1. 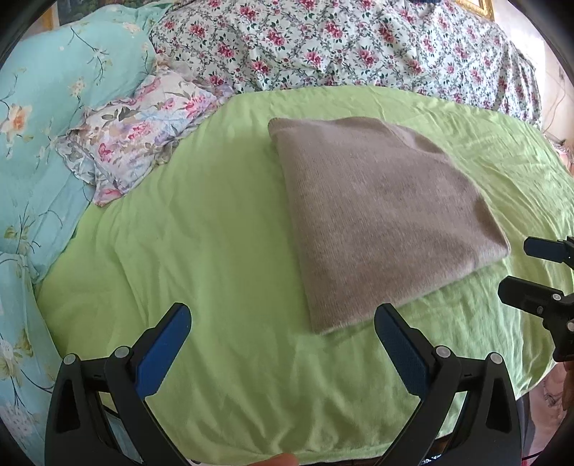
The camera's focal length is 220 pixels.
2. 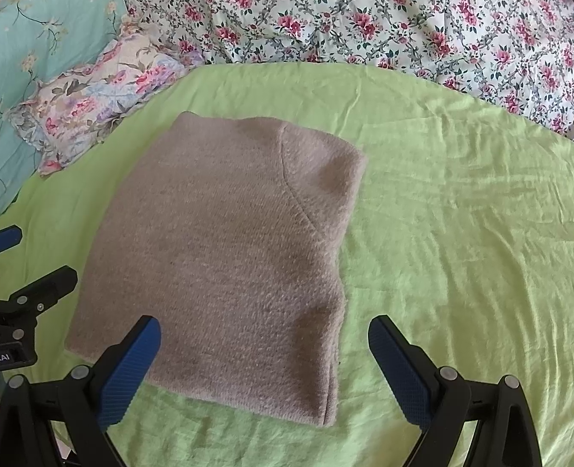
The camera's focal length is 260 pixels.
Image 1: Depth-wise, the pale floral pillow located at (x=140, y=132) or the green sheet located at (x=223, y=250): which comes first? the green sheet
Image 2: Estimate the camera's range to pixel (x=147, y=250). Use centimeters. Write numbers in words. twenty centimetres
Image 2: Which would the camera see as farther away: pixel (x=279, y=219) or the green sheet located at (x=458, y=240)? the green sheet located at (x=458, y=240)
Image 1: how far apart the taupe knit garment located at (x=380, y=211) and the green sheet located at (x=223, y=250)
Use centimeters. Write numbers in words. eighteen centimetres
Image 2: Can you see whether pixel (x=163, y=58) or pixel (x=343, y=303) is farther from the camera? pixel (x=163, y=58)
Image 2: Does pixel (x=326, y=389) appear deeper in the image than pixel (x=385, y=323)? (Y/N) Y
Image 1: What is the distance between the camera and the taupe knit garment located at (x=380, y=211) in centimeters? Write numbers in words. twenty centimetres
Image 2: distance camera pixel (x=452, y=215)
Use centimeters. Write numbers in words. twenty-six centimetres
